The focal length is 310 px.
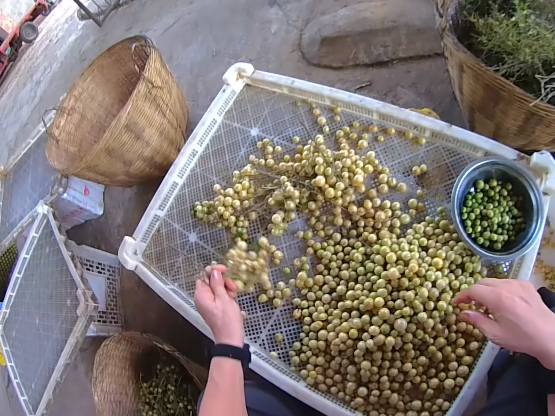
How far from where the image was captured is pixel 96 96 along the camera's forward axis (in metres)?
1.189

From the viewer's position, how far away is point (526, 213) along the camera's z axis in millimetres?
434

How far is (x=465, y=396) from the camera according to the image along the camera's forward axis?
37.2 cm

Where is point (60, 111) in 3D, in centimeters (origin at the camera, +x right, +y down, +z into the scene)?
(-97.5, -40.7, 107.3)

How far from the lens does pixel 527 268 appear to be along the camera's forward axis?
39.7 cm

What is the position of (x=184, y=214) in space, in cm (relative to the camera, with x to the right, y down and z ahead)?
(-22.6, 1.8, 72.6)

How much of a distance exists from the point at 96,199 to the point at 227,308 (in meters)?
1.237

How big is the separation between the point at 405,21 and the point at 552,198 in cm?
85.2

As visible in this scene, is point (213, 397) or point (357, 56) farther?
point (357, 56)

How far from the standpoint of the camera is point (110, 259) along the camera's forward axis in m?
1.146

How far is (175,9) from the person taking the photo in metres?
1.752

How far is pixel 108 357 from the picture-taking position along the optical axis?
2.865 ft

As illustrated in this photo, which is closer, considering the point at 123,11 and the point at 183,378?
the point at 183,378

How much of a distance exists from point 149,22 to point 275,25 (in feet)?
3.959

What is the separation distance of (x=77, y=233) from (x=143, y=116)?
0.933 metres

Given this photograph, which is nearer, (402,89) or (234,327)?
(234,327)

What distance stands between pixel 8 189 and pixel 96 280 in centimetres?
108.2

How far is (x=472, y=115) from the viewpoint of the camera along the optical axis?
65.3 centimetres

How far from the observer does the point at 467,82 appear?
0.562 meters

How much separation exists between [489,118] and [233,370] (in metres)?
0.740

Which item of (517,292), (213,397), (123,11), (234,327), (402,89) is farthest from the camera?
(123,11)

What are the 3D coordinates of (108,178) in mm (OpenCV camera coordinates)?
(-601, -95, 972)

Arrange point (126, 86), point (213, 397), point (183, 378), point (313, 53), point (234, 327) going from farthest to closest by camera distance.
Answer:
point (126, 86) > point (313, 53) > point (183, 378) > point (234, 327) > point (213, 397)
